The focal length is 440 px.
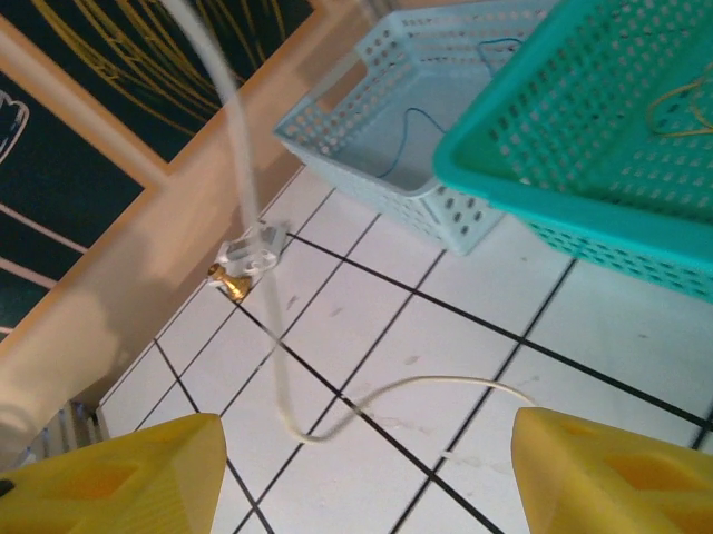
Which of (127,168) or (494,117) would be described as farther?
(127,168)

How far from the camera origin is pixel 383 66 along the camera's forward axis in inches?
21.15

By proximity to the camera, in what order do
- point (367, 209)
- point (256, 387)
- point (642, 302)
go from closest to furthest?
point (642, 302)
point (256, 387)
point (367, 209)

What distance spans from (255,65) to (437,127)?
297mm

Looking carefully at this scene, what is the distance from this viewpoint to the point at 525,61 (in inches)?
10.62

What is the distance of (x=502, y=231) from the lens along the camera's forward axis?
33.8cm

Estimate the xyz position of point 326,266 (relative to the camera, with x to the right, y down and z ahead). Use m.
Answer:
(-0.029, -0.005, 0.439)

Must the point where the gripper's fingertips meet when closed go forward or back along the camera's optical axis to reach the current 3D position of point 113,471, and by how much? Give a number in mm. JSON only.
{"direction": "back", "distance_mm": 23}

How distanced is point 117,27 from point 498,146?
0.48m

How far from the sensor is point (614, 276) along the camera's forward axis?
0.27 metres

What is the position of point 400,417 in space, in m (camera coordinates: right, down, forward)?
(0.030, 0.098, 0.296)

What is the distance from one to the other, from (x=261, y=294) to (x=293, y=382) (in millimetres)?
135

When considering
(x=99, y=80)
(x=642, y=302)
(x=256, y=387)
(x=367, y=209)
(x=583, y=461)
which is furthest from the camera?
(x=99, y=80)

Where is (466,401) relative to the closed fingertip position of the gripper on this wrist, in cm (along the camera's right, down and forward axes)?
(6.7, 4.7, 18.4)

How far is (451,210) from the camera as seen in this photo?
0.31 metres

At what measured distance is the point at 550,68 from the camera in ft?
0.92

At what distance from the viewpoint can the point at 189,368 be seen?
1.540ft

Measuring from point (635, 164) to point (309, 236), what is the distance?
31.1 cm

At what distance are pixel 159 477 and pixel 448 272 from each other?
300mm

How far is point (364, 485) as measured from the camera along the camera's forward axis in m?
0.28

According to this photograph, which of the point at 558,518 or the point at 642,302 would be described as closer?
the point at 558,518

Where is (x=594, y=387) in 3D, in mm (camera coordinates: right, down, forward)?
(131, 64, 239)

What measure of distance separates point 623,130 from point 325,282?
27.2 centimetres

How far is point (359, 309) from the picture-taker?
0.38 m

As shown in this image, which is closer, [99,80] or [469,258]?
[469,258]

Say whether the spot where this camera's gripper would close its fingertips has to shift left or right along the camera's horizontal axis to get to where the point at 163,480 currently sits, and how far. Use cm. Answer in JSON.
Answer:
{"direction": "left", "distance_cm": 3.2}

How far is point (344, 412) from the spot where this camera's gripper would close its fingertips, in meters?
0.24
